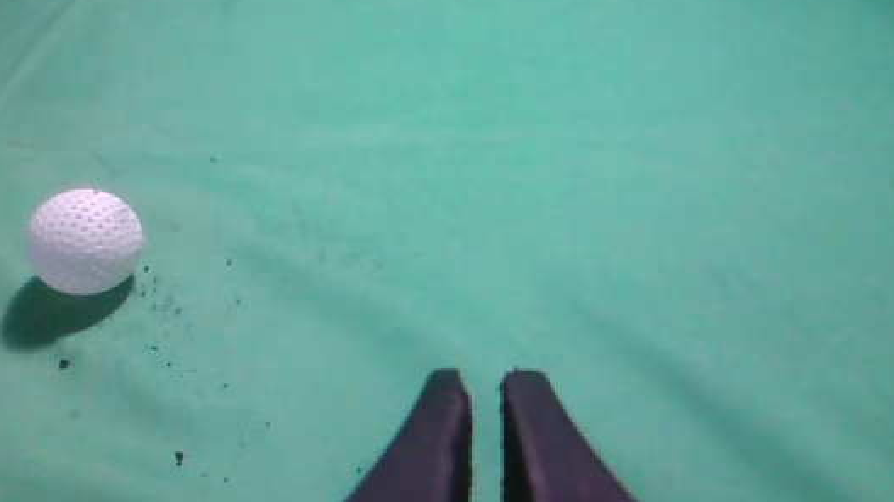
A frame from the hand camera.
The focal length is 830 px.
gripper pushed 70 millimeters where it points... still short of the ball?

Yes

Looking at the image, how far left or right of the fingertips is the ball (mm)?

Left by 134 millimeters

